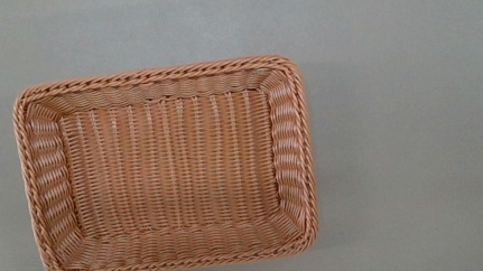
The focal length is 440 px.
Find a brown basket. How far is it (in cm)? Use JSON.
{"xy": [173, 168], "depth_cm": 56.8}
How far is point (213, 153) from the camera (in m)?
0.565
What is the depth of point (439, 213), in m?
0.590
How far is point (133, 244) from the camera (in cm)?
56.4
